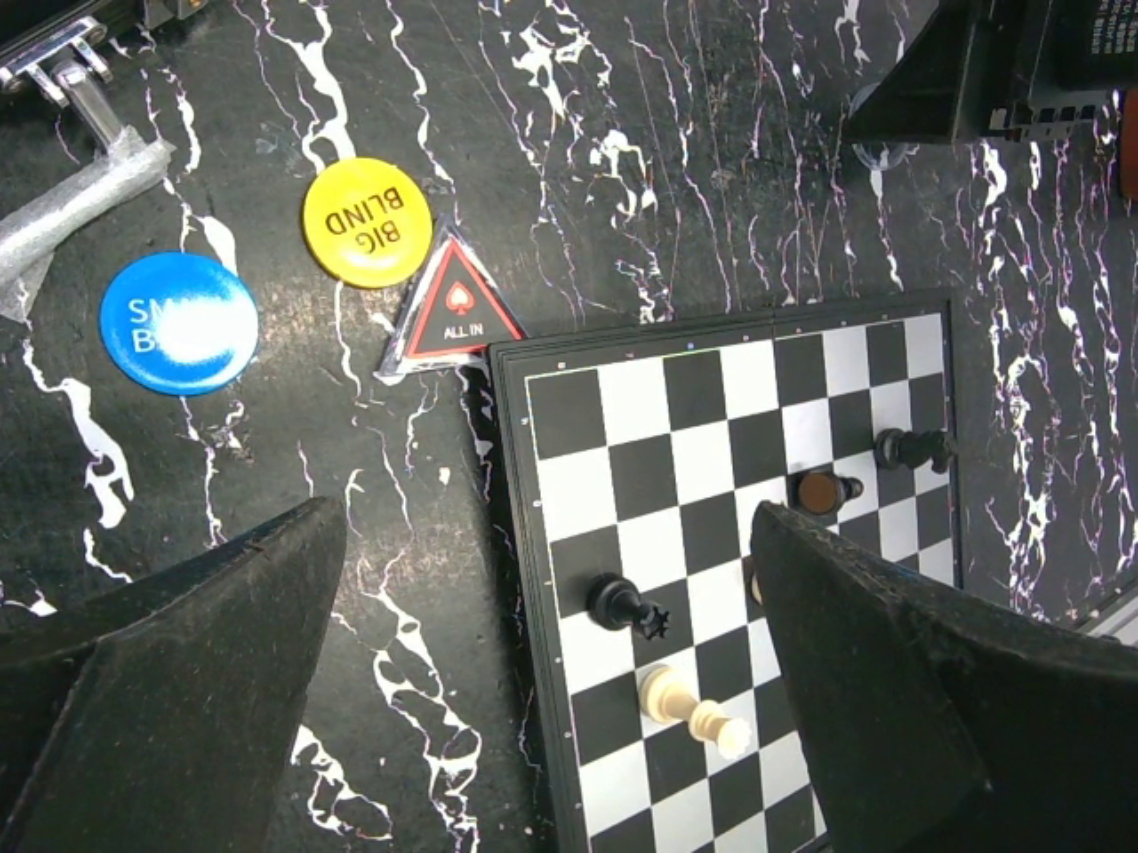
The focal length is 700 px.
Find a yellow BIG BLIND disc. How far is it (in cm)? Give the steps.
Location: (365, 221)
Edge pixels: (368, 157), (368, 288)
Size in the image = 288 - 157 = 131 px
Actual size ~ 5.1 cm
Depth = focal length * actual size / size in the image = 700 * 5.1 / 131 = 27.3 cm
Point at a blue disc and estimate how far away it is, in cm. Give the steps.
Location: (176, 318)
Edge pixels: (178, 253), (178, 395)
Size in the image = 395 - 253 = 142 px
Actual size ~ 5.0 cm
Depth = focal length * actual size / size in the image = 700 * 5.0 / 142 = 24.6 cm
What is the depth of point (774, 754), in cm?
37.4
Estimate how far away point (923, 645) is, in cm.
8.1
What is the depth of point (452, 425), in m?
0.30
